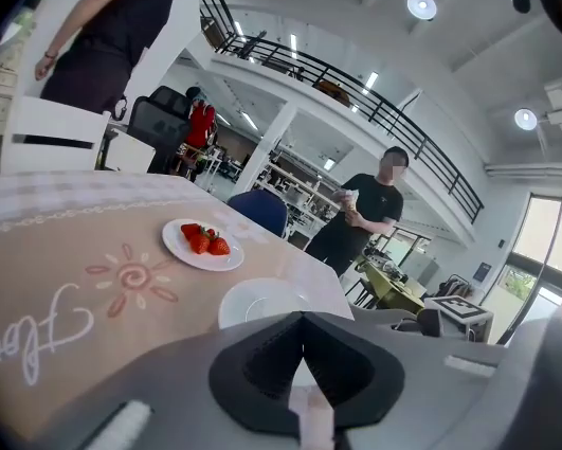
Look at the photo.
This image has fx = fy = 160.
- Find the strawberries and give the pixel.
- (204, 241)
